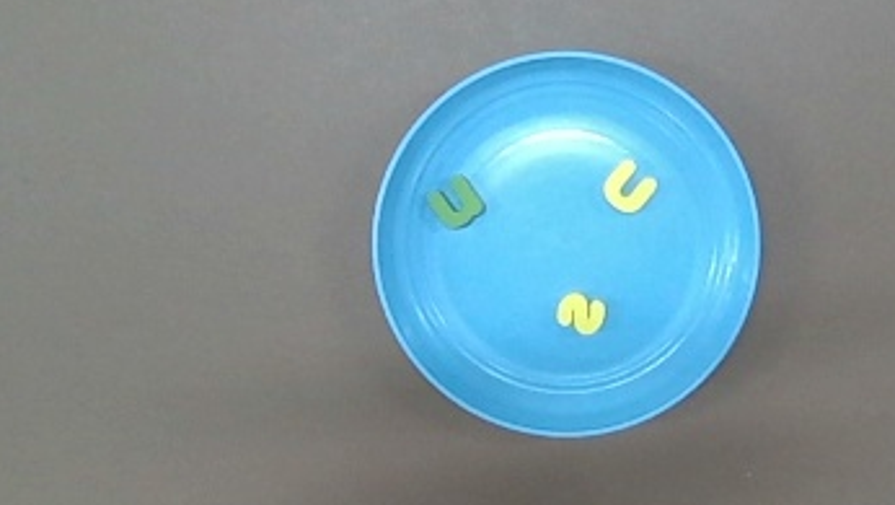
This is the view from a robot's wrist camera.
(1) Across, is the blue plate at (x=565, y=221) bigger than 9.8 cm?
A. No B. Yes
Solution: B.
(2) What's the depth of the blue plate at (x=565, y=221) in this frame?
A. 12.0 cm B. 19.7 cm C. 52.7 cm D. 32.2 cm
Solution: C.
